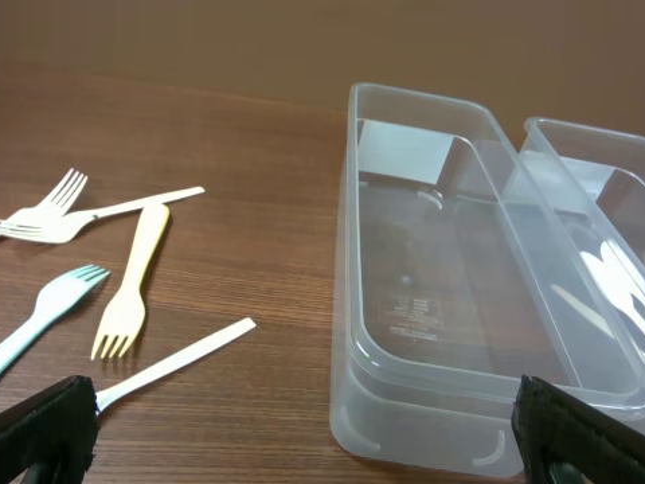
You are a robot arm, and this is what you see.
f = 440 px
Is there more horizontal room between the white plastic fork seen at 57,202 and the left edge of the photo than between it and the right edge? -> no
Which side edge of the image is the white plastic fork seen at 57,202 close to, left or right? -> left
